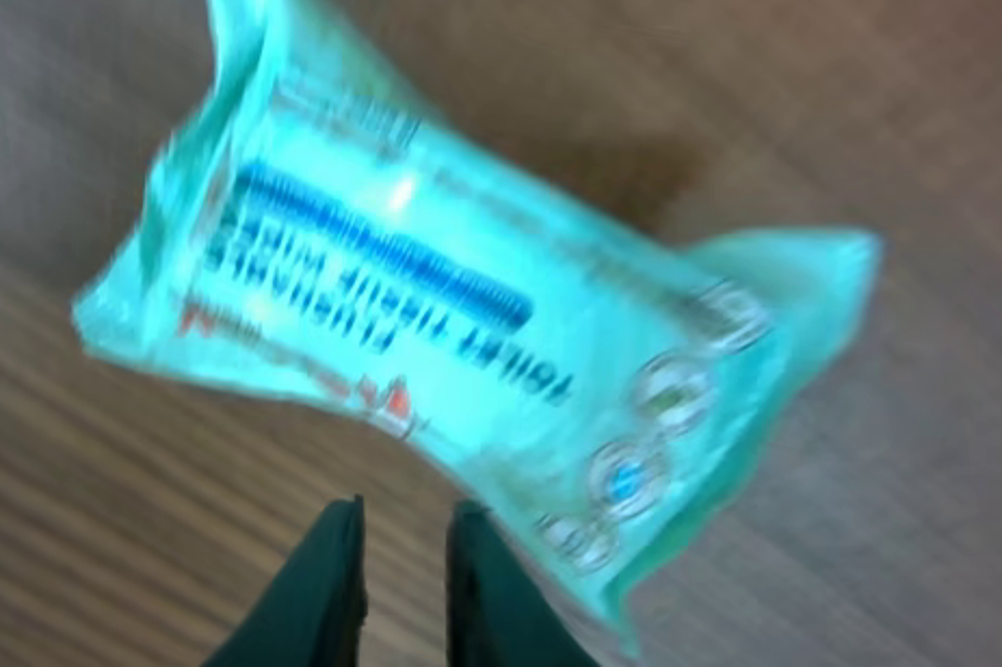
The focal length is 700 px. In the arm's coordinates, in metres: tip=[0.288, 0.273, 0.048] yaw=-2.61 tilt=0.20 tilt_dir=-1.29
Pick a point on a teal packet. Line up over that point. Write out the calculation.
Teal packet: pixel (360, 276)
Going straight down, the gripper lands at: (391, 373)
Gap right in the picture ≈ -0.006 m
Gap up in the picture ≈ 0.031 m
Picture right, in the arm's axes = (cos(yaw), sin(yaw)) = (cos(-2.61), sin(-2.61)) = (-0.862, -0.507)
Picture up, in the arm's axes = (-sin(yaw), cos(yaw)) = (0.507, -0.862)
Move = gap right × picture right + gap up × picture up = -0.006 × (-0.862, -0.507) + 0.031 × (0.507, -0.862) = (0.021, -0.024) m
Goal = tip + move = (0.288, 0.273) + (0.021, -0.024) = (0.309, 0.249) m
Length of the move = √(0.021² + (-0.024)²) = 0.032 m
Already lined up (within 0.02 m)? 0.032 ≥ 0.02, so no
